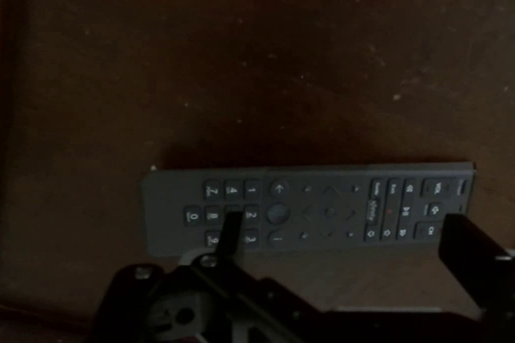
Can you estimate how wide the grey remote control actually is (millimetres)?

around 44 millimetres

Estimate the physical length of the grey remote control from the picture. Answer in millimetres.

around 167 millimetres

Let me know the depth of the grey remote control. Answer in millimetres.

around 182 millimetres

